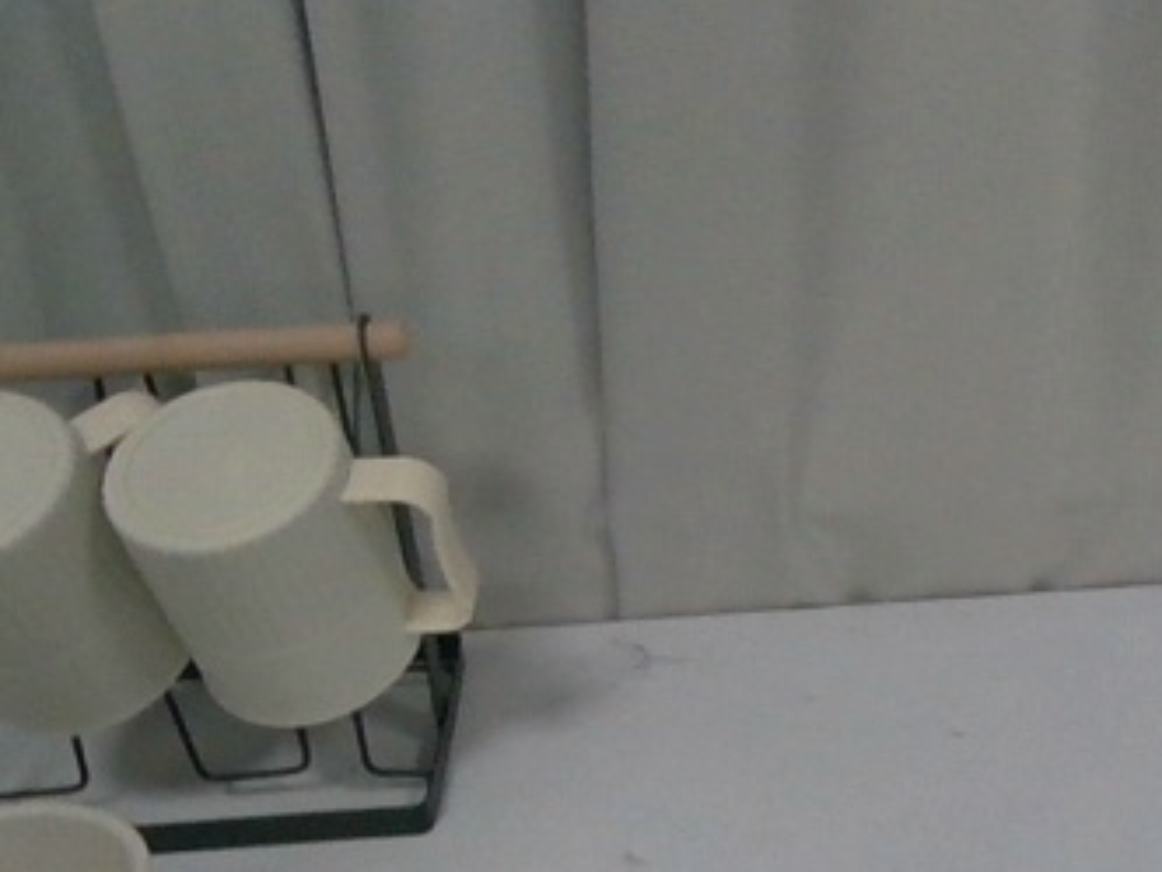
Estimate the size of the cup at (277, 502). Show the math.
Actual span ≈ 11.6 cm
Opposite edges: (209, 387), (386, 685)
Apparent span = sqrt((386 - 209)^2 + (685 - 387)^2) = 347 px
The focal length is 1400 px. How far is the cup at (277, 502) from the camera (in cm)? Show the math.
Depth = focal length * actual span / apparent span = 1400 * 11.6 / 347 = 46.8 cm
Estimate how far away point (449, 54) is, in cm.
49.3
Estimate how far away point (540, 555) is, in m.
0.630
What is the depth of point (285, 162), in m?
0.505
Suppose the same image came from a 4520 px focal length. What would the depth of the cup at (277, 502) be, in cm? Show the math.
Depth = focal length * actual span / apparent span = 4520 * 11.6 / 347 = 151.1 cm
